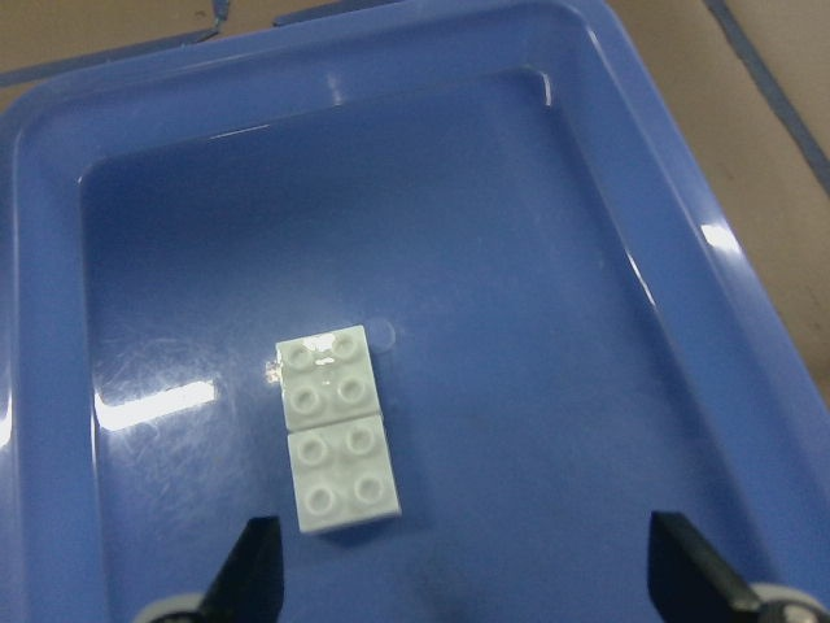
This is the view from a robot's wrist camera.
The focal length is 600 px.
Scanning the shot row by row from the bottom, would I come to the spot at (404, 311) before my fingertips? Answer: No.
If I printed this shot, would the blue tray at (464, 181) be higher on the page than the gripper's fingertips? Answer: Yes.
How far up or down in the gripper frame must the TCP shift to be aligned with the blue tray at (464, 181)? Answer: Up: 102 mm.
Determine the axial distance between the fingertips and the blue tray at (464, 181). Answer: Approx. 114 mm.
